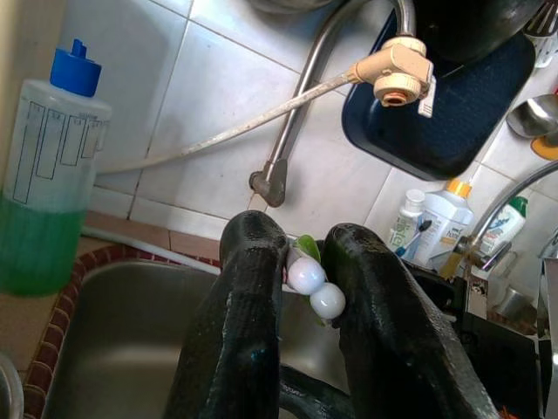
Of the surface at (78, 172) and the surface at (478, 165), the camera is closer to the surface at (78, 172).
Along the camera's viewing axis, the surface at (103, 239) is 41.5 cm out.
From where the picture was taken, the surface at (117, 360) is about 43.4 cm away.
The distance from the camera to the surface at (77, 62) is 25.5 cm.
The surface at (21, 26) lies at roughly 23.7 cm from the camera.
